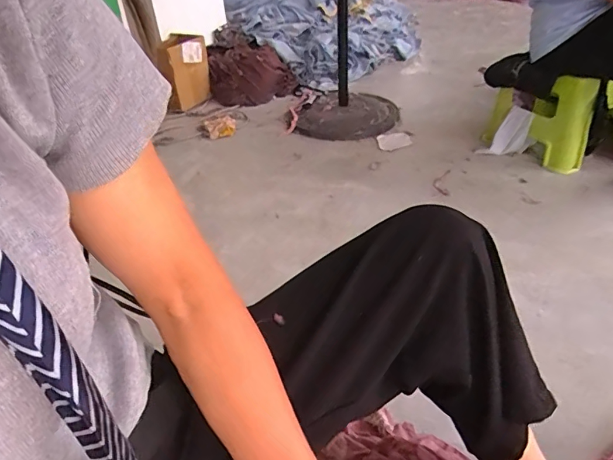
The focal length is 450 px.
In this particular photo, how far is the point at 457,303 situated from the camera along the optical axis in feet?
1.431

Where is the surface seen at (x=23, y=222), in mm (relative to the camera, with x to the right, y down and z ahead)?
(-120, -3, 192)

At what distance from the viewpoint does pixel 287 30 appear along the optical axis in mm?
2038

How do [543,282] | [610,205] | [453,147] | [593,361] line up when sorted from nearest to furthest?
[593,361], [543,282], [610,205], [453,147]

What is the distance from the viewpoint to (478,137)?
4.650ft

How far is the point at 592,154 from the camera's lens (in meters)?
1.255

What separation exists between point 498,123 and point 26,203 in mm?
1436

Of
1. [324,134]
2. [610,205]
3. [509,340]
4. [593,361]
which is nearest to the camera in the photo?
[509,340]

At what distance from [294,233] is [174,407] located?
2.492ft

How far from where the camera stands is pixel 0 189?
186 mm

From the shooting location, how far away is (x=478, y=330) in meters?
0.436

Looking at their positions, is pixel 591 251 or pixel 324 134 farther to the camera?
pixel 324 134

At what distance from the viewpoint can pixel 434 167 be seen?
1330 millimetres

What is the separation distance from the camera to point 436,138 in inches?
57.95

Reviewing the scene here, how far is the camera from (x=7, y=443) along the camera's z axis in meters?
0.203

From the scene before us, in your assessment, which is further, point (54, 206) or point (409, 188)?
point (409, 188)

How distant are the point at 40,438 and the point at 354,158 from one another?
1264mm

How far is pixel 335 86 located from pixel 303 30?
0.453m

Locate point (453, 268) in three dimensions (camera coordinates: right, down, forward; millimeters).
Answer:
(139, 36, 431)

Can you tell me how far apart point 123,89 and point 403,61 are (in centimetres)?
215.9

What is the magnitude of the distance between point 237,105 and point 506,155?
996mm

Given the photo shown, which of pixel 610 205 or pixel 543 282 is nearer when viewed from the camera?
pixel 543 282

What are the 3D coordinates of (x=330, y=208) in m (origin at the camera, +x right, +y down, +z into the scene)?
(0.063, -0.058, 1.206)
